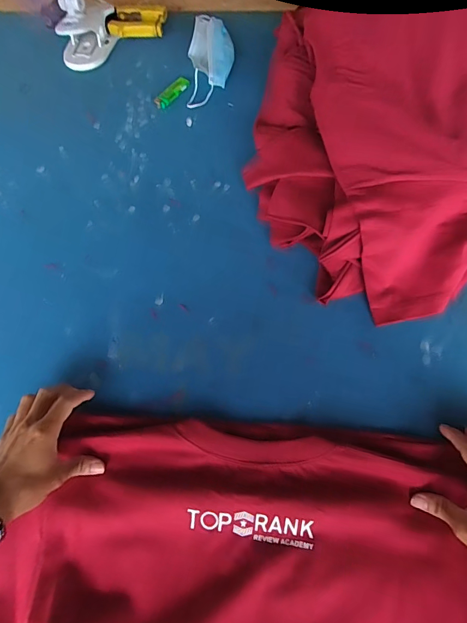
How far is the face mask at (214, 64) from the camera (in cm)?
69.1
